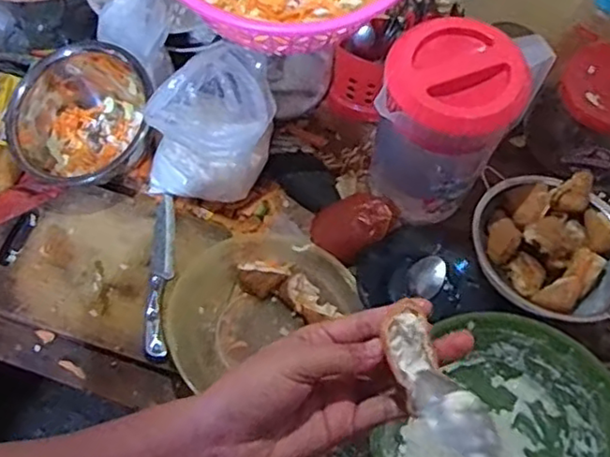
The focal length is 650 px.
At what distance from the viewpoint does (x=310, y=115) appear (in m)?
0.848

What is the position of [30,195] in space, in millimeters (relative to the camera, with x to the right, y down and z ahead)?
(-334, -41, 770)

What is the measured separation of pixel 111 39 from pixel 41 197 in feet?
0.680

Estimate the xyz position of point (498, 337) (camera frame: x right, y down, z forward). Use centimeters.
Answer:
(19.8, 11.2, 67.6)

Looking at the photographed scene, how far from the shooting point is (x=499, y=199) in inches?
28.59

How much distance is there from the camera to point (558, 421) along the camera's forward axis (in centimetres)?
68.6

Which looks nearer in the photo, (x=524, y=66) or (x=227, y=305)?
(x=524, y=66)

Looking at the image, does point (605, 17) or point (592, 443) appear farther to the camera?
point (605, 17)

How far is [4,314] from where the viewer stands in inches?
28.29

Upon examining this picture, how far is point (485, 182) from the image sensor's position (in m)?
0.721

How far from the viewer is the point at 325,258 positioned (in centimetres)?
75.0

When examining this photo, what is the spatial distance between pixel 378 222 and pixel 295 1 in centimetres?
25.1

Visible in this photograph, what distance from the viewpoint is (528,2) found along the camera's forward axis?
31.41 inches

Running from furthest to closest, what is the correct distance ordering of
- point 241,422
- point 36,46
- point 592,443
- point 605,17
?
point 36,46
point 605,17
point 592,443
point 241,422

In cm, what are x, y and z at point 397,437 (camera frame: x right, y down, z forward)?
(9.6, 21.8, 67.9)

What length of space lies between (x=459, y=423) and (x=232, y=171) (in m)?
0.459

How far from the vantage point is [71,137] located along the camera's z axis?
2.622 ft

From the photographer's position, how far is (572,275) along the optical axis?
27.52 inches

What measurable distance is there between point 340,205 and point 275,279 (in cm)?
11.7

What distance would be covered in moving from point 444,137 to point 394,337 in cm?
30.4

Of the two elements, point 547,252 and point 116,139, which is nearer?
point 547,252

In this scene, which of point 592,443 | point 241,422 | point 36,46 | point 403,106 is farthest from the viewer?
point 36,46

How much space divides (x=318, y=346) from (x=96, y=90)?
0.560 m
